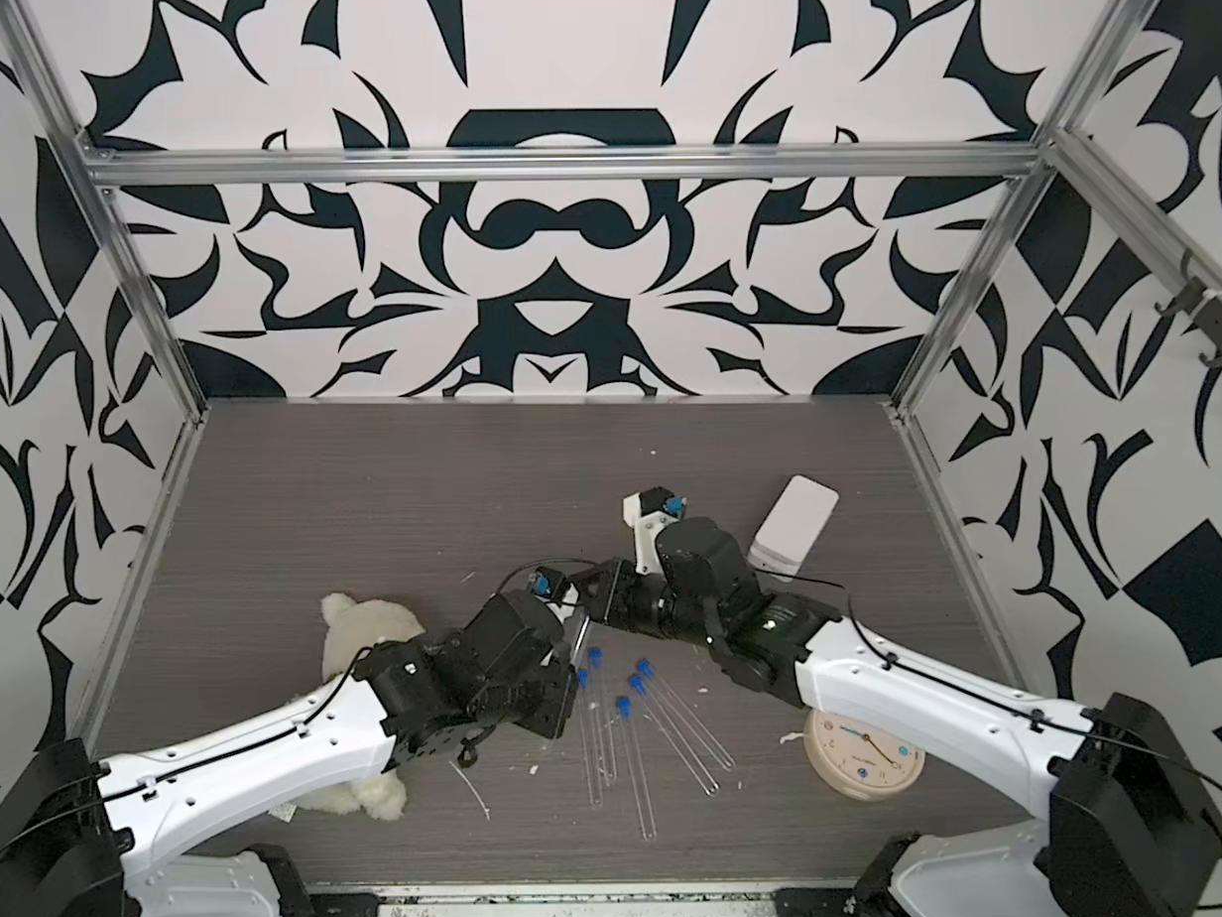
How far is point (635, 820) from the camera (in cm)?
82.7
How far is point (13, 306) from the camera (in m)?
0.839
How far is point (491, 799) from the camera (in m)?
0.841
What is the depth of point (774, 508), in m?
1.035
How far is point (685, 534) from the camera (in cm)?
64.4
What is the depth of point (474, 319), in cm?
115.4
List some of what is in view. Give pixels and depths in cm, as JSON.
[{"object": "white rectangular box", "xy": [800, 511], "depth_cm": 103.6}]
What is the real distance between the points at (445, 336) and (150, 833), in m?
0.866
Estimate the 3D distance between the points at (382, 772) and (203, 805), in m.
0.135
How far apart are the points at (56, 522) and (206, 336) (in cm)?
36.8
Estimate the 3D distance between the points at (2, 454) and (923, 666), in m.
0.914
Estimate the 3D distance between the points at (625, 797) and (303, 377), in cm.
80.8
